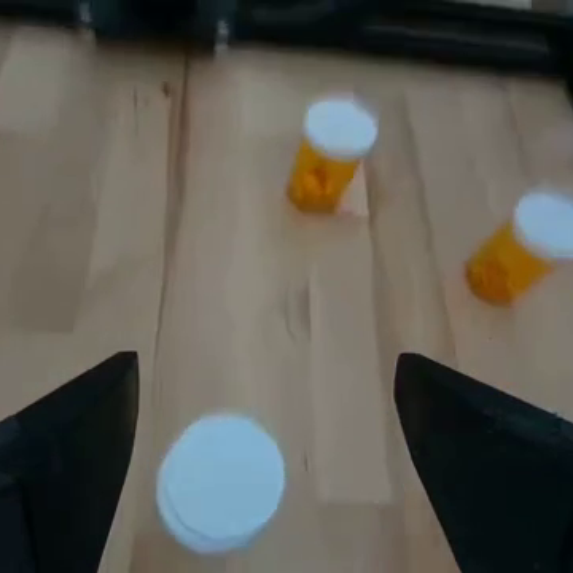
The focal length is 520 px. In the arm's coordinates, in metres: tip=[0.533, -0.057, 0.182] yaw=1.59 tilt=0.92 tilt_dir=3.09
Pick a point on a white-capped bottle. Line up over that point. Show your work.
White-capped bottle: pixel (222, 479)
Going straight down, the gripper lands at: (235, 479)
Gap right in the image ≈ -0.005 m
Gap up in the image ≈ 0.000 m
Image right, in the arm's axes = (cos(yaw), sin(yaw)) = (cos(1.59), sin(1.59)) = (-0.019, 1.000)
Image up, in the arm's axes = (-sin(yaw), cos(yaw)) = (-1.000, -0.019)
Move = gap right · image right + gap up · image up = -0.005 · (-0.019, 1.000) + 0.000 · (-1.000, -0.019) = (0.000, -0.005) m
Target = tip + move = (0.533, -0.057) + (0.000, -0.005) = (0.533, -0.062) m
Length of the move = √(0.000² + (-0.005)²) = 0.005 m
Already lined up (within 0.02 m)? 0.005 < 0.02, so yes
